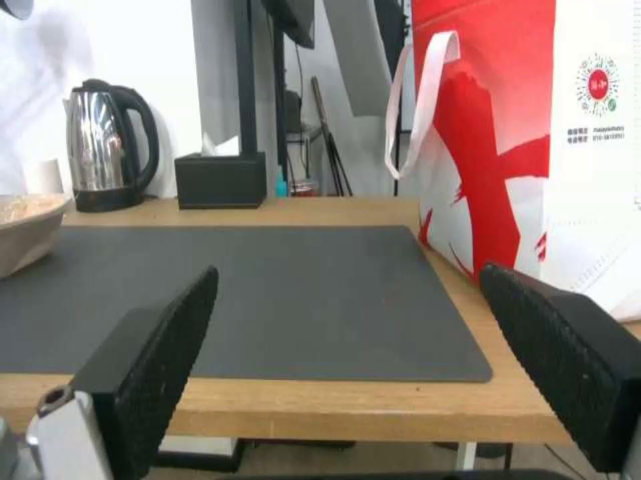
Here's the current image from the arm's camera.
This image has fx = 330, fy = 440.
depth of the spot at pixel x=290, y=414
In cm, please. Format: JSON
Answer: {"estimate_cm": 26.2}
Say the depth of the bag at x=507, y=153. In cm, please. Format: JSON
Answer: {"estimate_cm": 32.7}
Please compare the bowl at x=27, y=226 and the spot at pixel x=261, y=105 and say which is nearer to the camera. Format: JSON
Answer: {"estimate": "bowl at x=27, y=226"}
